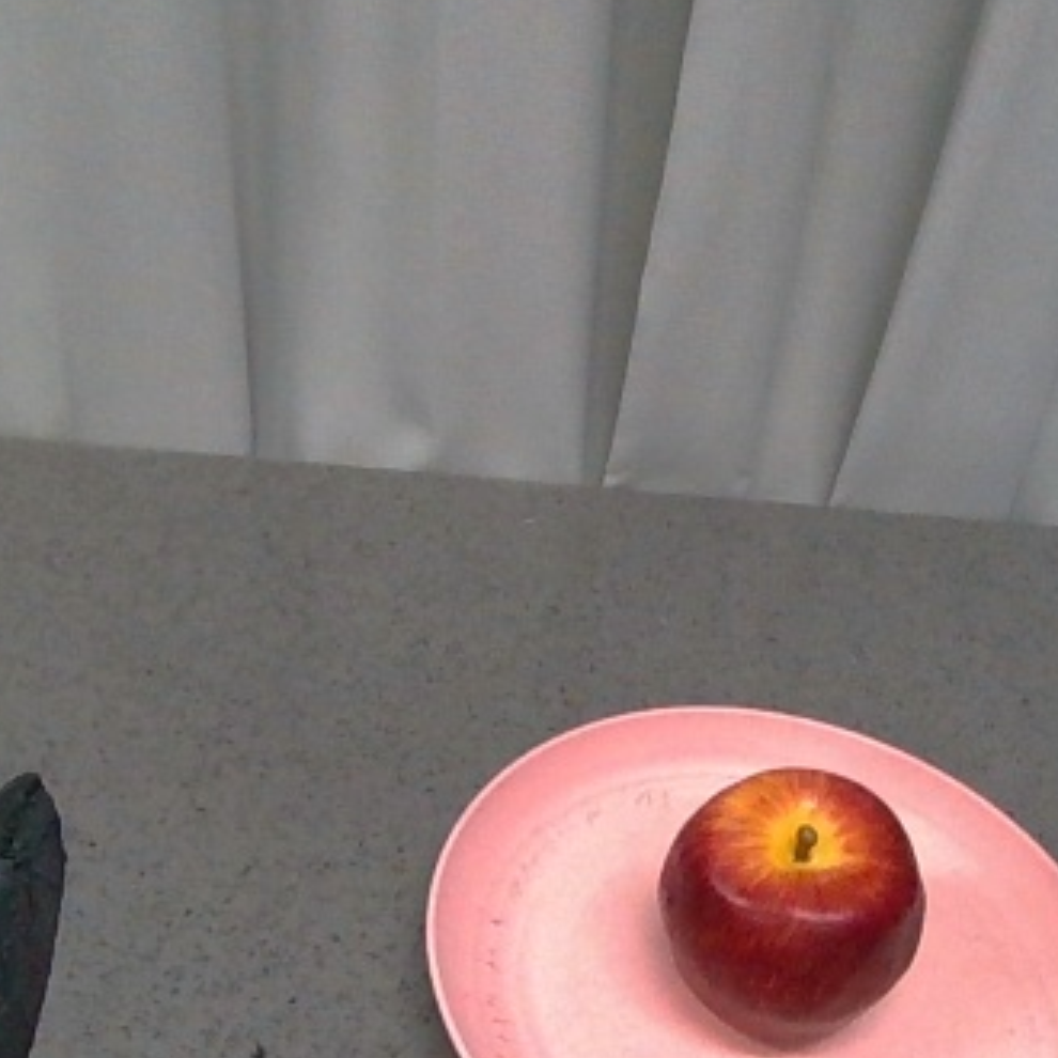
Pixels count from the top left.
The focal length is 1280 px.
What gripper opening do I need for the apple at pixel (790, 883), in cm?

8.0

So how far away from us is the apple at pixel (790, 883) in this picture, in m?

0.376

